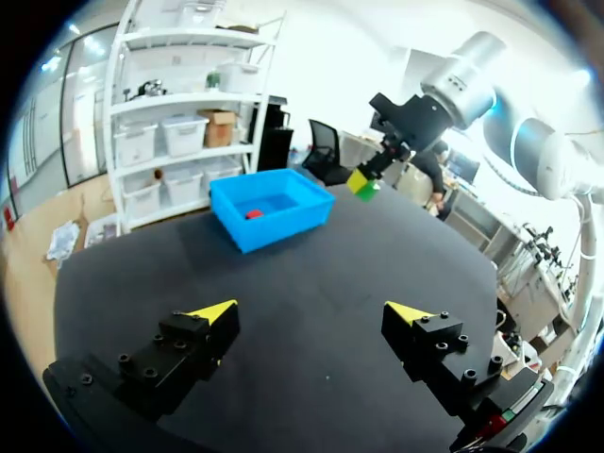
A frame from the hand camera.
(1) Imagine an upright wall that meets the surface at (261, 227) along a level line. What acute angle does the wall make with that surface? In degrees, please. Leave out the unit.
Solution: 4
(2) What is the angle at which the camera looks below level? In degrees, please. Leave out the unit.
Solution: 35
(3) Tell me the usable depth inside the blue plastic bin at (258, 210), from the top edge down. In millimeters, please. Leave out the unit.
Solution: 67
